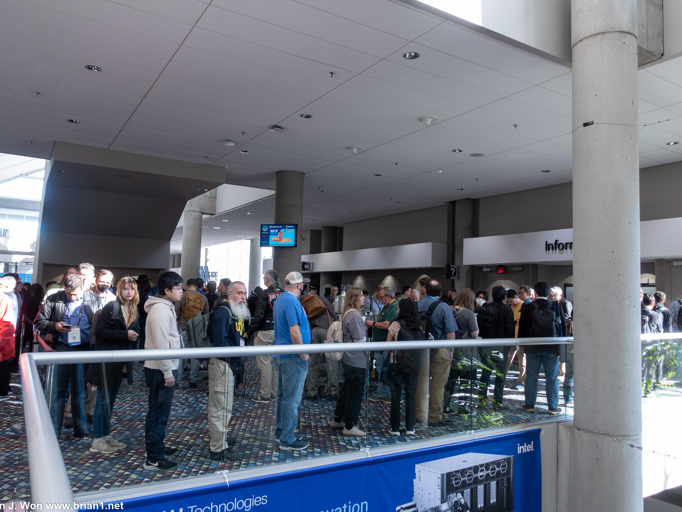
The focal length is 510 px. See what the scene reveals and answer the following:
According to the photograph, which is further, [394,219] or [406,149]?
[394,219]

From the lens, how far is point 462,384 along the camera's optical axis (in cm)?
445

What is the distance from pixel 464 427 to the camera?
450cm

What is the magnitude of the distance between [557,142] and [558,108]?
189 cm

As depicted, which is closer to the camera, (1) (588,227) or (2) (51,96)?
(1) (588,227)

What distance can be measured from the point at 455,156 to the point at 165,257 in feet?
31.1

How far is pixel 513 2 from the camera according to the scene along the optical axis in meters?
5.59

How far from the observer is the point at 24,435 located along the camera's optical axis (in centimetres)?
235

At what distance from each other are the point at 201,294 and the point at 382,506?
598cm

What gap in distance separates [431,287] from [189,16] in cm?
415

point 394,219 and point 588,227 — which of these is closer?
point 588,227

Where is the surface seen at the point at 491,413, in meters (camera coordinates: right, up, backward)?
(1.41, -1.47, -4.72)

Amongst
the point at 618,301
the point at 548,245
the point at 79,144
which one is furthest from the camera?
the point at 548,245

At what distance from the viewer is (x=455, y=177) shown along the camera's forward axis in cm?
1271

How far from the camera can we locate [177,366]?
3260 mm

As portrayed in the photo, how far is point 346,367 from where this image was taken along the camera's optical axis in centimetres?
397

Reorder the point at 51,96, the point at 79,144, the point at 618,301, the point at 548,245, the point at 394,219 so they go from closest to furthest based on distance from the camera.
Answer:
the point at 618,301 < the point at 51,96 < the point at 79,144 < the point at 548,245 < the point at 394,219

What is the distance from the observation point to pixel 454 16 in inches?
206

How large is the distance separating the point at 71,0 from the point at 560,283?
39.6 feet

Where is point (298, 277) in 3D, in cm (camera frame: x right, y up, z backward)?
(-43, -21, -509)

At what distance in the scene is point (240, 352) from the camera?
11.1 feet

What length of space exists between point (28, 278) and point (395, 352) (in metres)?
54.3

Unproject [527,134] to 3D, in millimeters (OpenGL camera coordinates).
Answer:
(3370, 2204, -9126)
